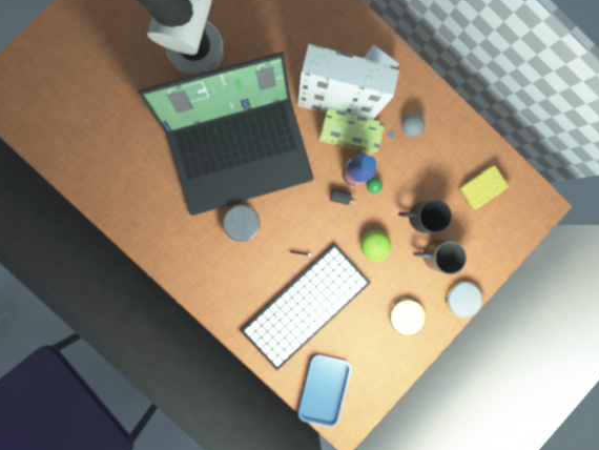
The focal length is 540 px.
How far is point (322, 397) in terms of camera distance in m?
1.278

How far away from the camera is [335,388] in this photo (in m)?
1.279

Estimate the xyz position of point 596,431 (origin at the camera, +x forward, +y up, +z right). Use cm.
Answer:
(224.8, -88.1, 126.4)

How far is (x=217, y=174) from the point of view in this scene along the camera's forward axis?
1259mm

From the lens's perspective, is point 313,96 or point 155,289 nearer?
point 313,96

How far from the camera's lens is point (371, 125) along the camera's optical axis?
1205 millimetres

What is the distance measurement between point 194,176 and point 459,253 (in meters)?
0.639

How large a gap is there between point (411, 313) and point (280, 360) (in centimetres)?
32.4

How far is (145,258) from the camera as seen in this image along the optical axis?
126.8 cm

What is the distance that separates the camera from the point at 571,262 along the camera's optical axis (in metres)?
1.270

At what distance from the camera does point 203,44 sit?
1168mm

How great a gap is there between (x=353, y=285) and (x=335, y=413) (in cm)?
30.6

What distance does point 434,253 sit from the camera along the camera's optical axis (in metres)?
1.186

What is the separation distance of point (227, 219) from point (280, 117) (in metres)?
0.269

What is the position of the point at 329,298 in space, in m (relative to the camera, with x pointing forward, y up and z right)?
(1.263, -0.171, 0.070)

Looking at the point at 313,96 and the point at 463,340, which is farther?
the point at 463,340
